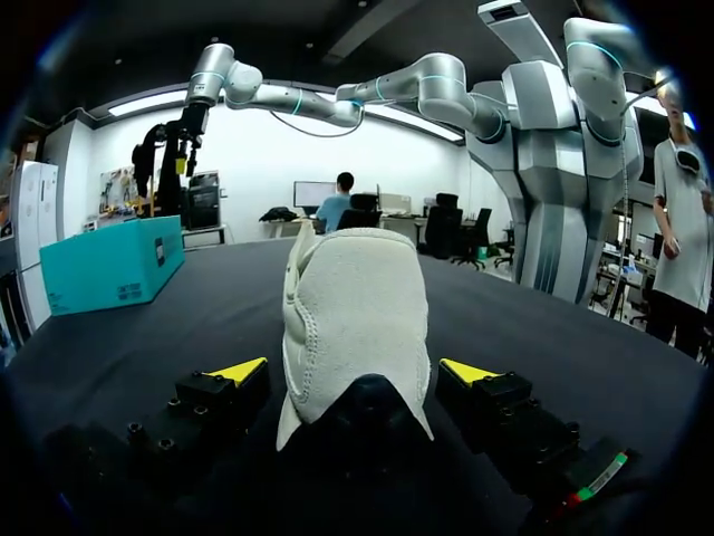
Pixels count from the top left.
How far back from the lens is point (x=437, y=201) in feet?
Somewhere near 8.6 ft.
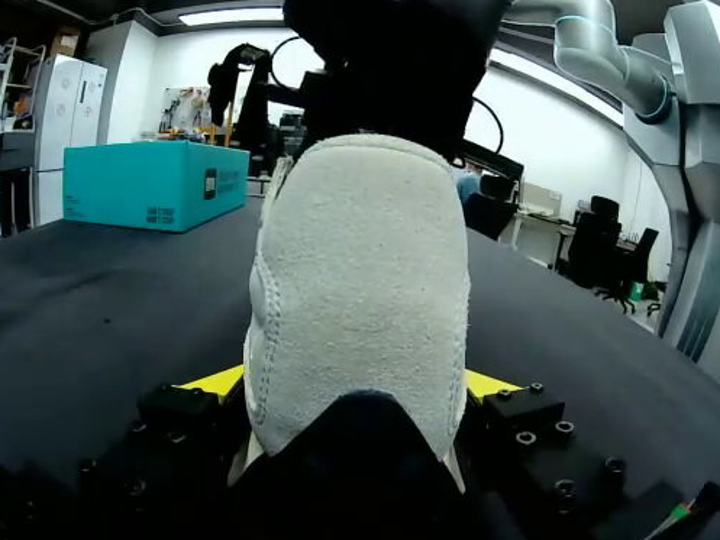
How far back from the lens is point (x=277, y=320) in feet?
Somewhere near 0.2 ft.
